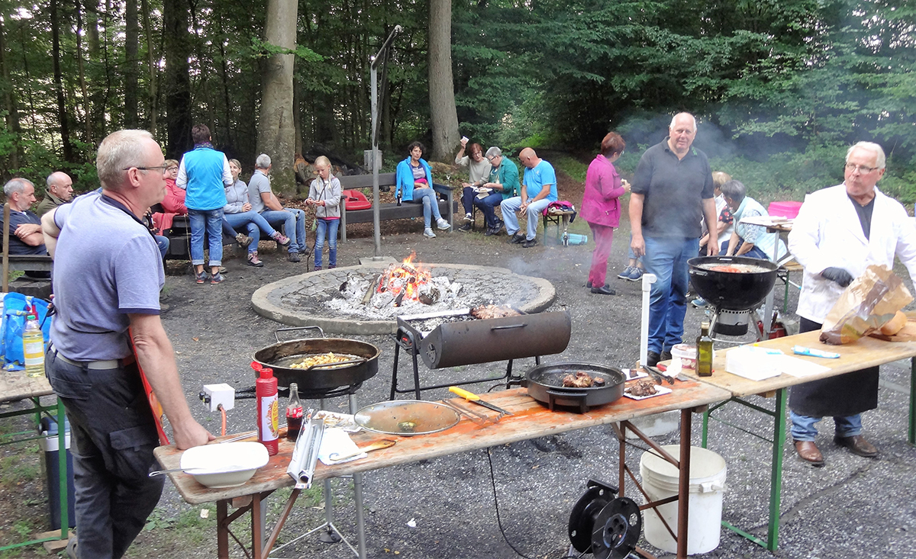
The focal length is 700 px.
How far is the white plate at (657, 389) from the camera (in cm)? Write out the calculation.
Edge pixels: (624, 396), (669, 388)
Actual span ~ 20.8 cm
Apparent span = sqrt((669 - 624)**2 + (396 - 388)**2) = 46 px
Distance from the camera = focal length * actual span / apparent span = 700 * 20.8 / 46 = 316.5 cm
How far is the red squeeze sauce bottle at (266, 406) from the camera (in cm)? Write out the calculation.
Edge pixels: (268, 368), (270, 455)
Actual span ~ 30.7 cm
Apparent span = sqrt((270 - 268)**2 + (455 - 368)**2) = 87 px
Distance from the camera = focal length * actual span / apparent span = 700 * 30.7 / 87 = 247.0 cm
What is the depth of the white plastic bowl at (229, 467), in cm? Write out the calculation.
Edge pixels: (180, 468), (269, 457)
Actual span ~ 28.8 cm
Apparent span = sqrt((269 - 180)**2 + (468 - 457)**2) = 90 px
Distance from the camera = focal length * actual span / apparent span = 700 * 28.8 / 90 = 224.0 cm
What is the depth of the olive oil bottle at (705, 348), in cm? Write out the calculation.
Edge pixels: (704, 320), (704, 376)
Actual span ~ 27.2 cm
Apparent span = 376 - 320 = 56 px
Distance from the camera = focal length * actual span / apparent span = 700 * 27.2 / 56 = 340.0 cm
